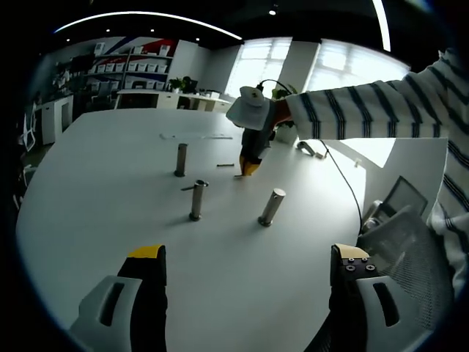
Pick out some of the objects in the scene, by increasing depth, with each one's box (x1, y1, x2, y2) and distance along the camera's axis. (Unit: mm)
- metal cylinder: [189, 180, 208, 221]; 191 mm
- metal cylinder: [258, 188, 286, 227]; 227 mm
- metal cylinder: [174, 144, 188, 177]; 295 mm
- green potted plant: [272, 84, 298, 145]; 879 mm
- white desk: [115, 89, 232, 113]; 2295 mm
- green potted plant: [169, 78, 186, 93]; 2573 mm
- white window blind: [225, 37, 292, 98]; 3019 mm

